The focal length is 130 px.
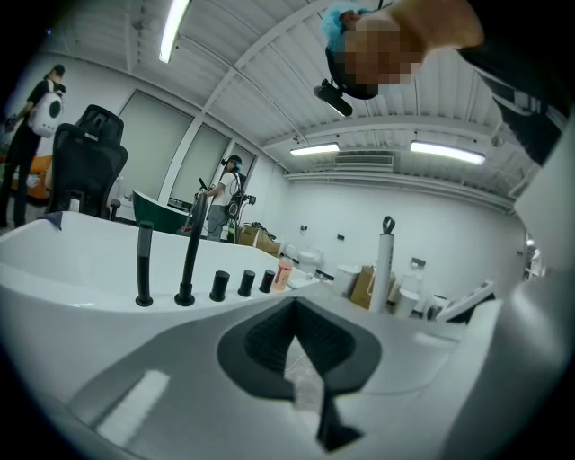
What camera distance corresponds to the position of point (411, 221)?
2196 mm

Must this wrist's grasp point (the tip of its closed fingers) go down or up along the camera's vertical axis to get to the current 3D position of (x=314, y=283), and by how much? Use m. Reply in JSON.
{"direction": "down", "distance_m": 0.269}

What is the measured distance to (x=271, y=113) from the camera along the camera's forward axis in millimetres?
2068

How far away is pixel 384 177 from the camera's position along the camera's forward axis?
2.28 metres

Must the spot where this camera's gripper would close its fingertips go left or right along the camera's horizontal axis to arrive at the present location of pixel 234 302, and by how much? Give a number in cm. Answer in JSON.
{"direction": "left", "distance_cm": 17.5}

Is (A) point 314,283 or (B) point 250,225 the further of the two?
(B) point 250,225

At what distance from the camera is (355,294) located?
190.5cm

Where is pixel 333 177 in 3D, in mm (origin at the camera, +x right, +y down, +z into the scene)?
(1075, -1285, 3098)

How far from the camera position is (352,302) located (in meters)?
1.90

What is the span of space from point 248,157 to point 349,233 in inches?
124.76

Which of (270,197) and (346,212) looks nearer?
(346,212)

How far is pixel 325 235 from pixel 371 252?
1139 millimetres

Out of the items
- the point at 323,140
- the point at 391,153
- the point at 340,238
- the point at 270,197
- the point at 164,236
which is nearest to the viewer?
the point at 164,236

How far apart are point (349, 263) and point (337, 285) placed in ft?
2.83

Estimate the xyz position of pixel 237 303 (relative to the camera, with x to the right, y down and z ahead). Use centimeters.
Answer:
(-15.9, 22.5, 37.1)

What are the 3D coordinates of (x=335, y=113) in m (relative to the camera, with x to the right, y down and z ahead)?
(0.732, -1.861, 1.708)

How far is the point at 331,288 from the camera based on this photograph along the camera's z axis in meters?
2.34

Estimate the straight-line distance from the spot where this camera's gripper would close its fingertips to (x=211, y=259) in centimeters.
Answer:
95.0

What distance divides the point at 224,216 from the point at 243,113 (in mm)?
2332

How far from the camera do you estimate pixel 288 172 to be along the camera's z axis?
159.82 inches

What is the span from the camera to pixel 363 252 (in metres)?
2.69

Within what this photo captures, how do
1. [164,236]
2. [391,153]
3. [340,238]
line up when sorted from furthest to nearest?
1. [340,238]
2. [391,153]
3. [164,236]

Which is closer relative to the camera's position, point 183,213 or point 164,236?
point 164,236

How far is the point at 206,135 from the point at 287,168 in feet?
7.73

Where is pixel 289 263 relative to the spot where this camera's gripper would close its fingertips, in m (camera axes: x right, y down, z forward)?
(-0.008, 0.089, 0.452)

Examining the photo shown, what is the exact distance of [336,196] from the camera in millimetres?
3309

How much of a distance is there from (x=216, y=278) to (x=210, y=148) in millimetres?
3355
